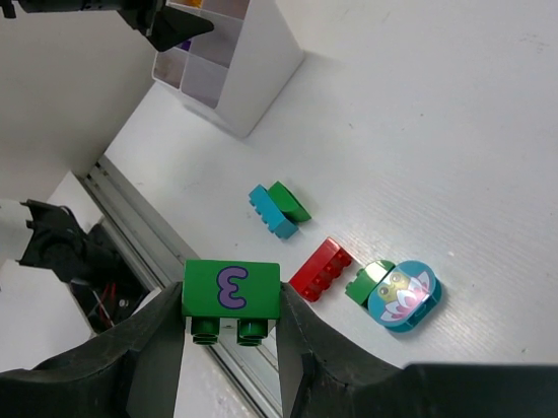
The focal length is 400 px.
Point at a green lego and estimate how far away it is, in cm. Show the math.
Pixel: (369, 276)
Endpoints: (353, 298), (382, 260)
Span in pixels = √((382 − 353)² + (298 − 260)²) = 48 px
Real span ≈ 4.3 cm
Depth = focal length × real span ÷ span in pixels = 400 × 4.3 ÷ 48 = 35.8 cm
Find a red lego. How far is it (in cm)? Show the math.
Pixel: (326, 264)
Endpoints: (308, 259), (331, 280)
Span in pixels = √((331 − 308)² + (280 − 259)²) = 31 px
Real span ≈ 3.1 cm
Depth = focal length × real span ÷ span in pixels = 400 × 3.1 ÷ 31 = 40.0 cm
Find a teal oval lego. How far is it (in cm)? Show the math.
Pixel: (410, 291)
Endpoints: (378, 323), (431, 270)
Span in pixels = √((431 − 378)² + (323 − 270)²) = 75 px
Real span ≈ 6.2 cm
Depth = focal length × real span ÷ span in pixels = 400 × 6.2 ÷ 75 = 33.1 cm
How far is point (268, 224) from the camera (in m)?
0.438
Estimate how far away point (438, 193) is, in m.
0.375
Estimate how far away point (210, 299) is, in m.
0.125
